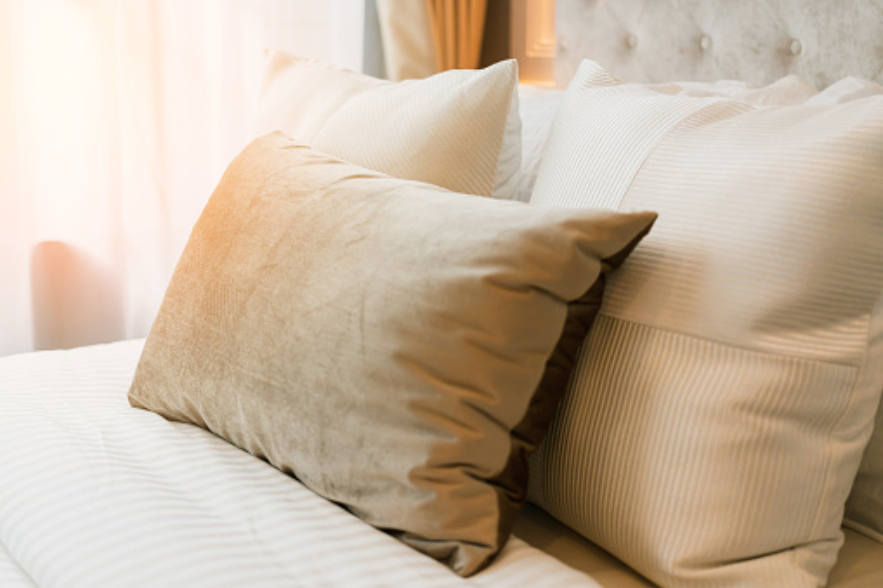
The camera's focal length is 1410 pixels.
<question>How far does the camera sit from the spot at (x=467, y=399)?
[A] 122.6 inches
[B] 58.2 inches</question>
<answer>B</answer>
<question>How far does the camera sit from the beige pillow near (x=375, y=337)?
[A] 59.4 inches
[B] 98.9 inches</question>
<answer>A</answer>
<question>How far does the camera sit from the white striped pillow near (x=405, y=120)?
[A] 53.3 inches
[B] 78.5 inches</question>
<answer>B</answer>
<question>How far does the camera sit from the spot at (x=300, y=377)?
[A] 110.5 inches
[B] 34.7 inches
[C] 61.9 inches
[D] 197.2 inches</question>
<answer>C</answer>
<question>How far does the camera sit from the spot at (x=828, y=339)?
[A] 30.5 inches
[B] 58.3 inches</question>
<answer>B</answer>
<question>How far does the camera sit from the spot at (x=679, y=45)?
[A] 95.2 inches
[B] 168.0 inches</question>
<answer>A</answer>
